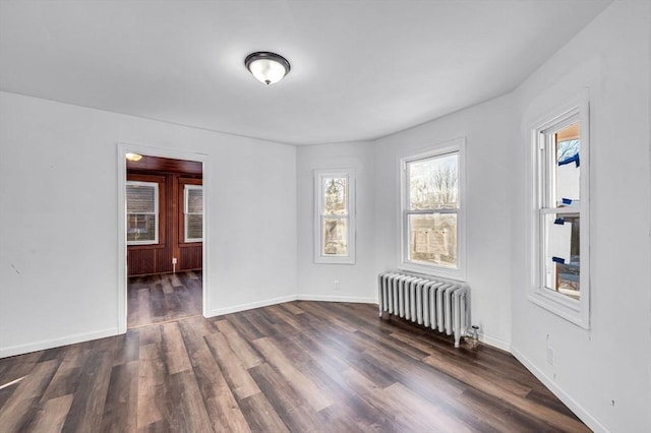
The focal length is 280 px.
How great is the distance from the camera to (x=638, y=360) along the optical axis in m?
1.50

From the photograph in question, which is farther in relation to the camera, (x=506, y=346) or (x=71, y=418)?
(x=506, y=346)

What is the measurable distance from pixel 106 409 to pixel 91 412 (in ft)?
0.30

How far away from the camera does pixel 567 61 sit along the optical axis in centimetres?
202

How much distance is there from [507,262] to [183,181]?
23.7 feet

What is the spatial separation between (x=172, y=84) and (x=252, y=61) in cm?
98

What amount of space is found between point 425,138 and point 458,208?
40.3 inches

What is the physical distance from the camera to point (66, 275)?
119 inches

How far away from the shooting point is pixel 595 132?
1.78 meters

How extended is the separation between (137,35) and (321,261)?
11.9 ft

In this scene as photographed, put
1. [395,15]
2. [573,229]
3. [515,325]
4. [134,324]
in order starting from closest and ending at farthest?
[395,15], [573,229], [515,325], [134,324]

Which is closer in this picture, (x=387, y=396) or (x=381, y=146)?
(x=387, y=396)

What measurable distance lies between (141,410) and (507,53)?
3.78 meters

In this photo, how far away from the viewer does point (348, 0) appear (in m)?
1.58

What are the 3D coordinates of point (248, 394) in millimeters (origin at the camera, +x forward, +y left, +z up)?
(2184, 601, -1397)

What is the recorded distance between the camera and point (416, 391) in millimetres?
2203

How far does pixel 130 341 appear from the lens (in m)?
3.17

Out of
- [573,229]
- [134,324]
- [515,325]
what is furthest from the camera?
[134,324]

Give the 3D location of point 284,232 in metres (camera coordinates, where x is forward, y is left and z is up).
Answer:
(4.66, 0.69, -0.26)

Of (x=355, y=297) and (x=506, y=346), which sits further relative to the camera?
(x=355, y=297)

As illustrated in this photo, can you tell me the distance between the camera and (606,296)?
66.7 inches

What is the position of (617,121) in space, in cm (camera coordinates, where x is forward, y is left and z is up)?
(162, -170, 55)

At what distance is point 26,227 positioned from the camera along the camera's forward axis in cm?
286
